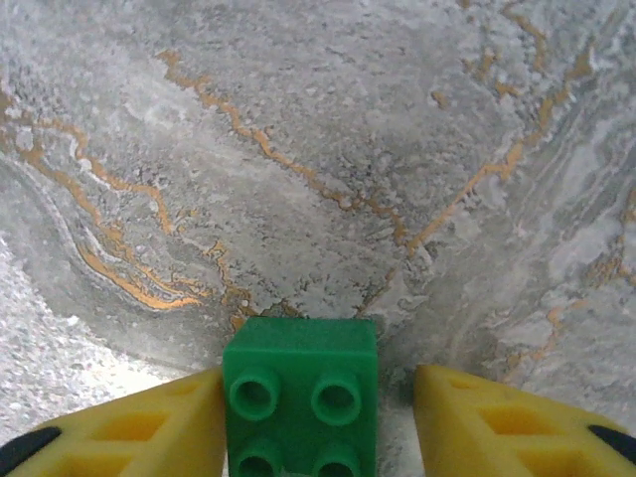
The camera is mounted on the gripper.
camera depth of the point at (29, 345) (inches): 4
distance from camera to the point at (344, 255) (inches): 4
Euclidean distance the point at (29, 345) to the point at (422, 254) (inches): 4
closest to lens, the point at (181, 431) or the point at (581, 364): point at (181, 431)
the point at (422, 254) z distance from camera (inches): 4
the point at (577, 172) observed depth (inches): 3
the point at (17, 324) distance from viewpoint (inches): 4
